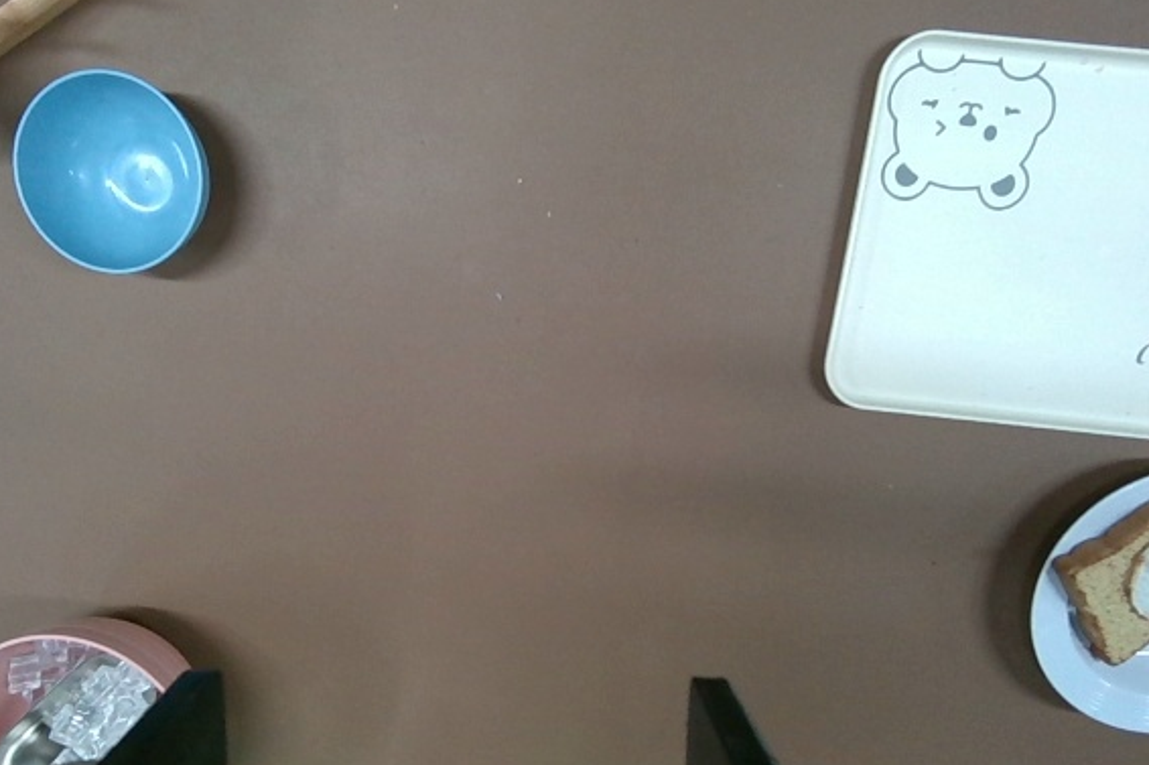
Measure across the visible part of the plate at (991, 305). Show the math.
Physical size: about 27.0 cm
Opposite edges: (986, 420), (1022, 38)
Size in pixels = sqrt((1022 - 986)^2 + (420 - 38)^2) = 384 px
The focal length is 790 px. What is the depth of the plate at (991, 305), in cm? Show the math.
Depth = focal length * physical size / size in pixels = 790 * 27.0 / 384 = 55.5 cm
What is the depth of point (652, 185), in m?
0.575
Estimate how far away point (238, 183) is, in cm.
58.9
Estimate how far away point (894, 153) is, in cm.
55.9
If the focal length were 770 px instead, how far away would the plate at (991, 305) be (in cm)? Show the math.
Depth = focal length * physical size / size in pixels = 770 * 27.0 / 384 = 54.1 cm
